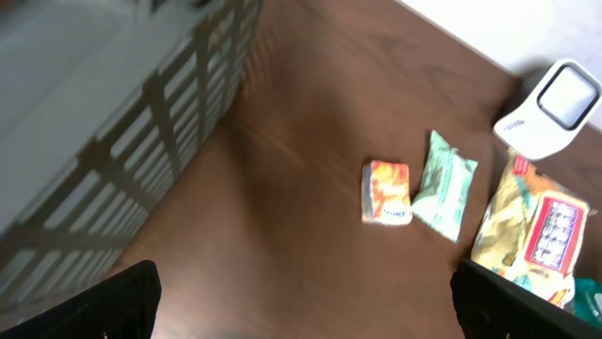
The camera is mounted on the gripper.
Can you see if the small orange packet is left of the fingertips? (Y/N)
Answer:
N
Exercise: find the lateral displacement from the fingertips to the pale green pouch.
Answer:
For the fingers to line up with the pale green pouch, the hand should shift 16.7 cm to the right.
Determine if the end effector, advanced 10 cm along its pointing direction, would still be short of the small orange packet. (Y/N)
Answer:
Y
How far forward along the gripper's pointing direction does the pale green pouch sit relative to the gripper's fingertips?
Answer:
Projected onto the approach axis, the distance from the fingertips to the pale green pouch comes to 24.7 cm.
